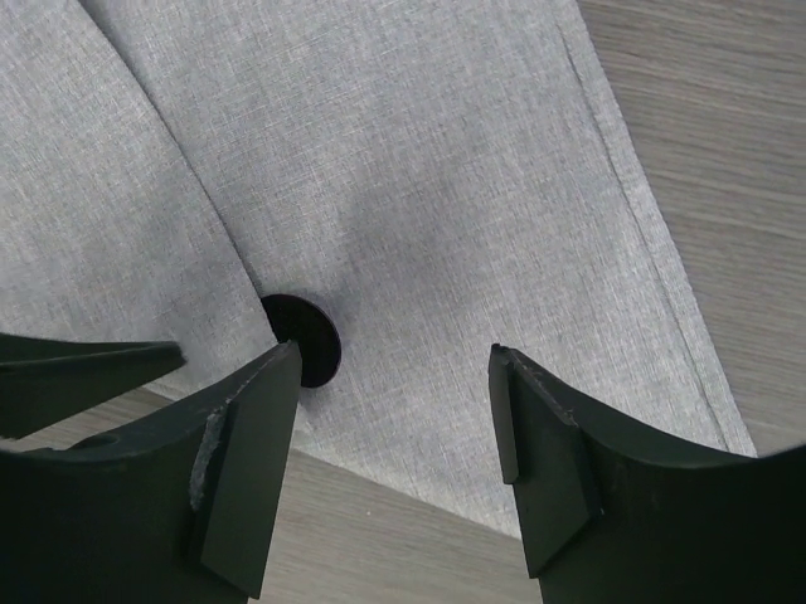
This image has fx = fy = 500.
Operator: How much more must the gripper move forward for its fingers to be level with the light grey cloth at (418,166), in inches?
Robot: 4.0
